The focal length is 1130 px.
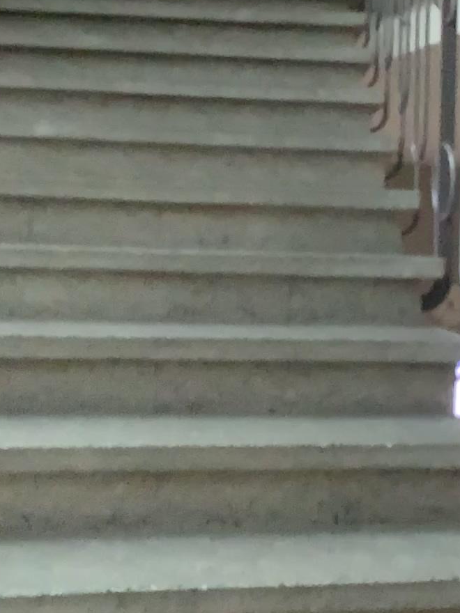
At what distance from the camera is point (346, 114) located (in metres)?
3.43

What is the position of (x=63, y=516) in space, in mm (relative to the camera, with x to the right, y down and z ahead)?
(-281, 356, 1924)

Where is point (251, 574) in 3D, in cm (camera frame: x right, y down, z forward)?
(3, 43, 178)

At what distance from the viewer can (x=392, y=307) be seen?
2.55 m

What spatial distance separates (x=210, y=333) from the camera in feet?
7.88

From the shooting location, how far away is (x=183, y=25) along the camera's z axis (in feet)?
13.1

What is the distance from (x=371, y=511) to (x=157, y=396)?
19.6 inches

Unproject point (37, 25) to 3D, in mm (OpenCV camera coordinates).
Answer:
(-646, -950, 3948)

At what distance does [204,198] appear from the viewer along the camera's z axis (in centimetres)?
295

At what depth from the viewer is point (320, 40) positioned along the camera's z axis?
387 cm

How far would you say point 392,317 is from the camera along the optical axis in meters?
2.51

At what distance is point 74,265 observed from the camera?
2.61 m

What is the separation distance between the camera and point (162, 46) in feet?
12.6
